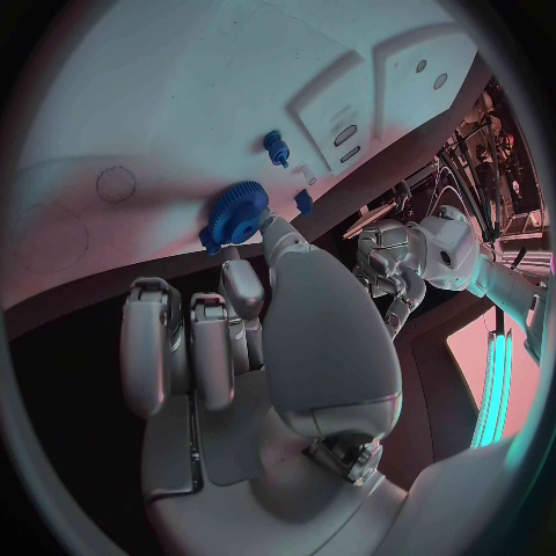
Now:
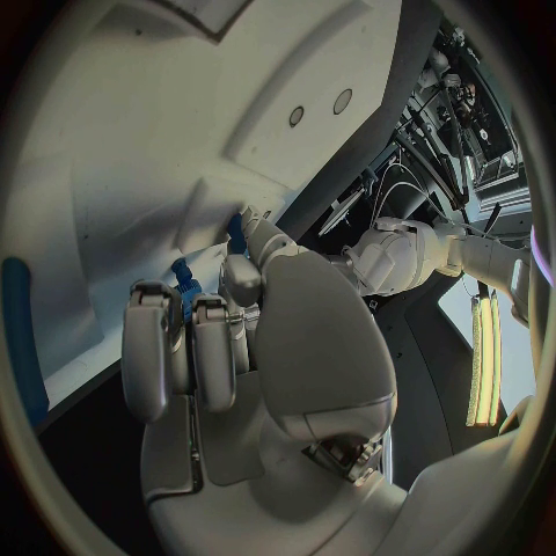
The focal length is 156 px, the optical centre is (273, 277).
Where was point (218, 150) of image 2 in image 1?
[372, 40]
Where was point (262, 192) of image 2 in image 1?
[366, 119]
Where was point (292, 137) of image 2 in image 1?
[408, 80]
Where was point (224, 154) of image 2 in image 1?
[372, 48]
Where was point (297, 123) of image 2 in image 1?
[416, 70]
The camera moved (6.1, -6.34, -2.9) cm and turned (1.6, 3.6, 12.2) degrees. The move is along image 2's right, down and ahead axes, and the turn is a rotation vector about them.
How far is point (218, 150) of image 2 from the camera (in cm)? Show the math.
In image 1: (372, 40)
Lens distortion: too large to triangulate
Estimated depth ≈ 7.2 cm
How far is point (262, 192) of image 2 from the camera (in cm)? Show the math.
In image 1: (366, 119)
Lens distortion: too large to triangulate
Estimated depth ≈ 13.4 cm
